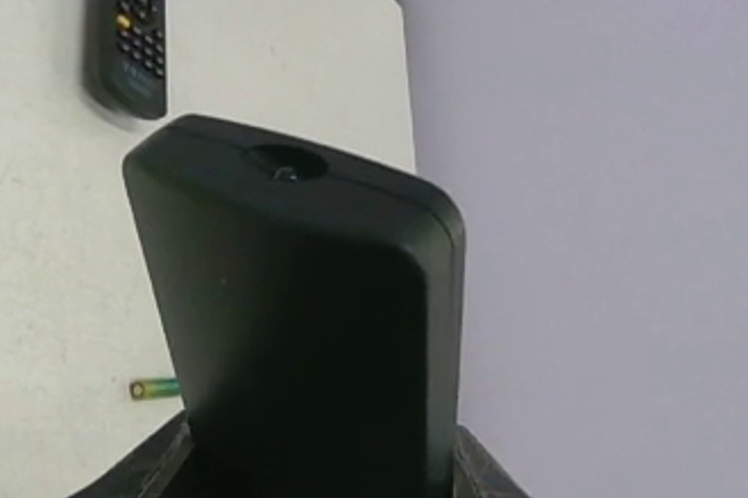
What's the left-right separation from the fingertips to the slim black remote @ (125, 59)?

4.7 inches to the left

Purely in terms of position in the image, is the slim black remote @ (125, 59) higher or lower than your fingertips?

higher

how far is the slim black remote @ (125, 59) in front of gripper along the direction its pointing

12.6 inches

